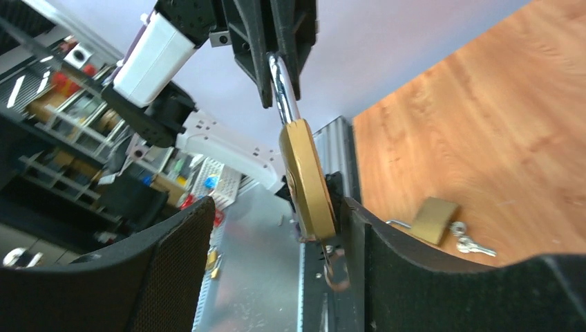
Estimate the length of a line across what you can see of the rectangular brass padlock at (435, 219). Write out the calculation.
Physical size: about 4.9 cm
Edges: (418, 210), (447, 226)
Size in pixels = sqrt((447 - 418)^2 + (226 - 210)^2) = 33 px
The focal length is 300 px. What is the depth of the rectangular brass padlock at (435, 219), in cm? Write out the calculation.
Distance from the camera = focal length * physical size / size in pixels = 300 * 4.9 / 33 = 44.5 cm
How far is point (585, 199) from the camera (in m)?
0.33
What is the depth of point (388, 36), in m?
0.67
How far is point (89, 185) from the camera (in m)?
4.43
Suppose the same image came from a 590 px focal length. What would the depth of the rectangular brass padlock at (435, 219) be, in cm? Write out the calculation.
Distance from the camera = focal length * physical size / size in pixels = 590 * 4.9 / 33 = 87.6 cm
